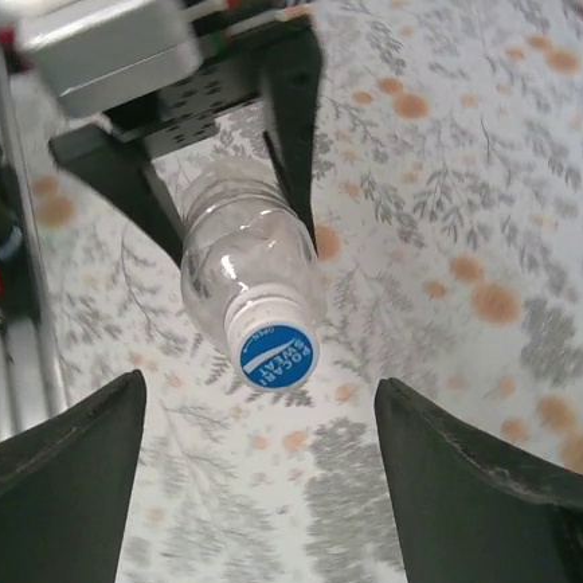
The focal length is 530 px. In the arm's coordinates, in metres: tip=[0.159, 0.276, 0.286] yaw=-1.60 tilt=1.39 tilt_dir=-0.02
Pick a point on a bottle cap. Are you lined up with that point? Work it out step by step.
Bottle cap: at (277, 355)
Spot straight below the gripper: (280, 532)
Offset right in the image ≈ 0.004 m
Offset up in the image ≈ 0.020 m
Image right, in the arm's axes = (cos(yaw), sin(yaw)) = (cos(-1.60), sin(-1.60)) = (-0.029, -1.000)
Image up, in the arm's axes = (-sin(yaw), cos(yaw)) = (1.000, -0.029)
Move = offset right · image right + offset up · image up = 0.004 · (-0.029, -1.000) + 0.020 · (1.000, -0.029) = (0.020, -0.005) m
Target = tip + move = (0.159, 0.276) + (0.020, -0.005) = (0.179, 0.271) m
Length of the move = √(0.020² + (-0.005)²) = 0.021 m
Lined up (within 0.02 m)? 0.021 ≥ 0.02, so no
